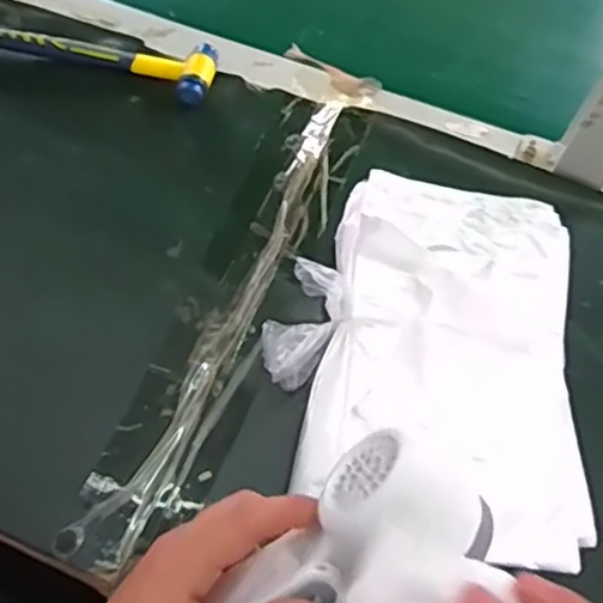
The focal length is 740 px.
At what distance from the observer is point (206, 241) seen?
56.3 centimetres

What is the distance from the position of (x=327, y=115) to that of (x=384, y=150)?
58mm

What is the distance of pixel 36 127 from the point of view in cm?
58.8

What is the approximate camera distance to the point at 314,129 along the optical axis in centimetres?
60.2

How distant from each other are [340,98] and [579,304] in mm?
252

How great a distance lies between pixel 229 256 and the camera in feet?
1.821

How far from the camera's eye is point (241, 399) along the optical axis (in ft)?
1.639

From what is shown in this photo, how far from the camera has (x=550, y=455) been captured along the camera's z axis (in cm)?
45.5

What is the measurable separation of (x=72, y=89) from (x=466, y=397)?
0.404 m

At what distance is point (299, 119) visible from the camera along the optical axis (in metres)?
0.611

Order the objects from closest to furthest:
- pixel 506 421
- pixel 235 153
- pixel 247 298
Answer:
pixel 506 421 < pixel 247 298 < pixel 235 153

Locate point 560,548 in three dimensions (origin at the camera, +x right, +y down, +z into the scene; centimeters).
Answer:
(14.4, 13.7, 43.2)

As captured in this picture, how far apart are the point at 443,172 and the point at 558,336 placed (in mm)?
168

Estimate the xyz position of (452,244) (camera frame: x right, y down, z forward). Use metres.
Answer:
(0.100, -0.039, 0.497)

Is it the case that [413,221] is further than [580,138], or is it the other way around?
[580,138]

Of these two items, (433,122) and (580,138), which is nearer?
(580,138)

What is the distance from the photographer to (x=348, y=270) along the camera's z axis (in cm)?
49.0

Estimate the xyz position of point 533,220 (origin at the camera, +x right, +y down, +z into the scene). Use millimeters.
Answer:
(156, -56, 511)

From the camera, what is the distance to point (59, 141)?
0.582 meters

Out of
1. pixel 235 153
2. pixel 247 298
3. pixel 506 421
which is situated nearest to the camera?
pixel 506 421

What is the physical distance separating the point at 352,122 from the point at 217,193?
0.125m

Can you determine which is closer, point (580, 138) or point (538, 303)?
point (538, 303)

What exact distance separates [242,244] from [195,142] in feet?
0.334
